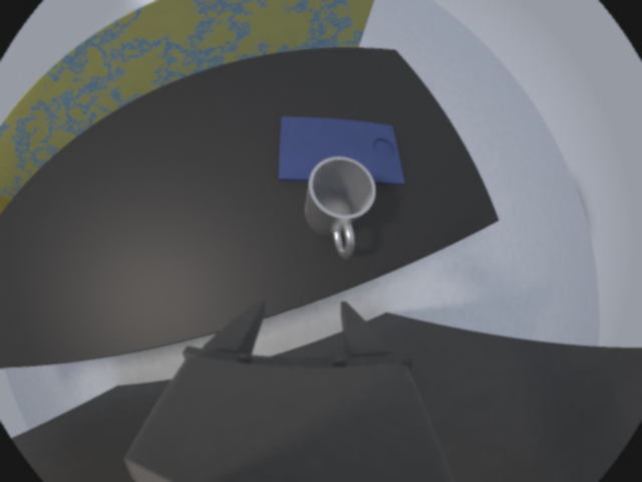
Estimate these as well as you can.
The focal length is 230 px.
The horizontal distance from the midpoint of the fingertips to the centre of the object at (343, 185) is 12.6 cm.
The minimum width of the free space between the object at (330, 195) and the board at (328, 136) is 1.4 cm.
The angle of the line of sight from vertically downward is 13 degrees.
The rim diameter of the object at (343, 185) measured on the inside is 6.7 cm.
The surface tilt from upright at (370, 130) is 90 degrees.
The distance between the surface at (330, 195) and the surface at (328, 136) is 10.5 cm.
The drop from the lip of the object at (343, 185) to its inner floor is 8.8 cm.
